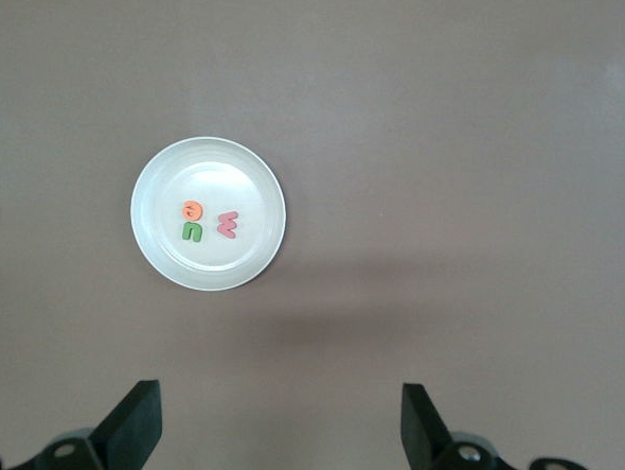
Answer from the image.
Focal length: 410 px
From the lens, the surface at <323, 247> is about 558 millimeters away.
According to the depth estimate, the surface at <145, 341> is 572 millimeters from the camera.
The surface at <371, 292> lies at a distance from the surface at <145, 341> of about 324 millimeters.
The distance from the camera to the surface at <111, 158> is 540 millimeters.
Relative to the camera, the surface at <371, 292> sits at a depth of 566 millimeters.
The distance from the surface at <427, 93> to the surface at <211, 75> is 280 millimeters.
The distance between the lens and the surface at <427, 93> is 534 millimeters.
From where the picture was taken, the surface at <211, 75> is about 528 millimeters away.
